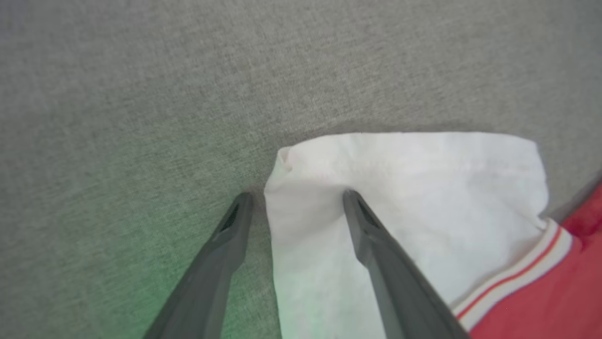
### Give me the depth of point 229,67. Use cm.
About 11cm

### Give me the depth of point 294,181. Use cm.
About 10cm

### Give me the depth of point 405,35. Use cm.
About 12cm

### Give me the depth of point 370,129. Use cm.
About 12cm

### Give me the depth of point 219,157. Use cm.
About 11cm

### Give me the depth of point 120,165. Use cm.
About 10cm

